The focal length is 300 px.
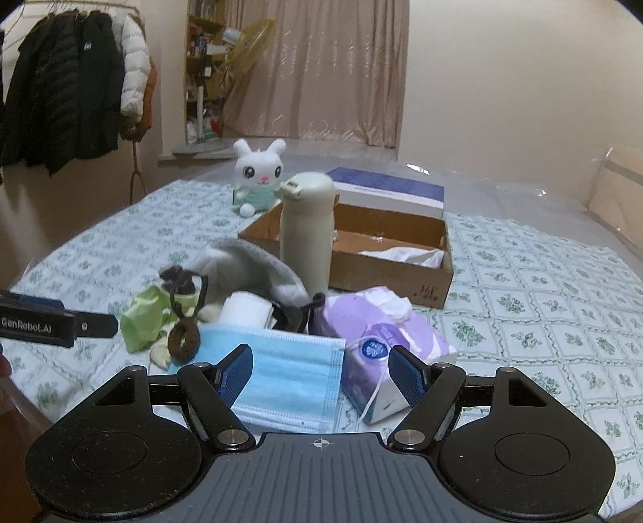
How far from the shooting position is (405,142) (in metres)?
1.36

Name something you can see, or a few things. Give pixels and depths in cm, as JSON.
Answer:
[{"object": "pale-blue pleated face mask", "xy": [288, 372], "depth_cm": 26.0}]

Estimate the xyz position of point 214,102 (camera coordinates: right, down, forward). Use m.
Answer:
(-0.844, -1.384, 1.979)

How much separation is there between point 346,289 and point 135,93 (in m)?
1.19

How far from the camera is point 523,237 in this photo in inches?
26.23

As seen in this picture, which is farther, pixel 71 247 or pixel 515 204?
pixel 515 204

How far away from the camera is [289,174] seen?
1044 millimetres

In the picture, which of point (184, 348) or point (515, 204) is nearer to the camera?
point (184, 348)

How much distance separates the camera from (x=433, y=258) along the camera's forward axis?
0.48 meters

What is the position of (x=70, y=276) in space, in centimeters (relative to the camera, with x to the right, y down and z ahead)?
(-49.0, -0.3, 43.5)

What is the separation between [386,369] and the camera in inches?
9.39

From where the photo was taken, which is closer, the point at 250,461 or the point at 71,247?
the point at 250,461

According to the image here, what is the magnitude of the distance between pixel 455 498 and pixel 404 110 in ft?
5.12

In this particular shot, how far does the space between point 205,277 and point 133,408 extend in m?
0.28

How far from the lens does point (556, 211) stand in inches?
38.74

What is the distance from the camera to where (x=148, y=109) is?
3.543 feet

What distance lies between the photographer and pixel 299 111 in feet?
6.63

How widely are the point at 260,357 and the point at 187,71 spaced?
7.079ft
